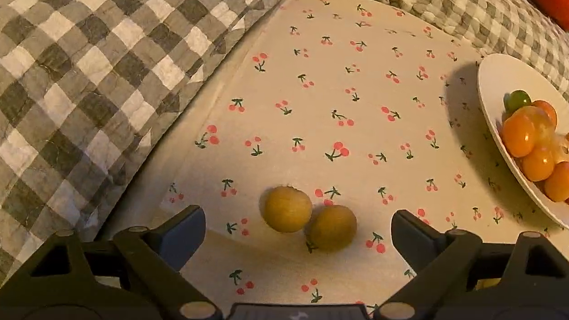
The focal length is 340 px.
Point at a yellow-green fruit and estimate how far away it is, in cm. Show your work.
Position in the image: (286, 209)
Edge pixels: (264, 204), (310, 215)
Size in pixels = sqrt((310 - 264)**2 + (215 - 204)**2) = 47 px
Physical size ~ 2.5 cm
Distance = focal length * physical size / size in pixels = 340 * 2.5 / 47 = 18.1 cm
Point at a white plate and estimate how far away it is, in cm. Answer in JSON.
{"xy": [501, 74], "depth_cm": 30.3}
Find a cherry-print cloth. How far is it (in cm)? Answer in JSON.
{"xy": [352, 103], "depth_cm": 25.5}
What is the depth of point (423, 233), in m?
0.106
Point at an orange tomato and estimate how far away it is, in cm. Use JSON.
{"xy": [561, 183], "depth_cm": 22.6}
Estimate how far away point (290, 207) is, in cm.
17.2
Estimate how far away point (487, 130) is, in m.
0.296
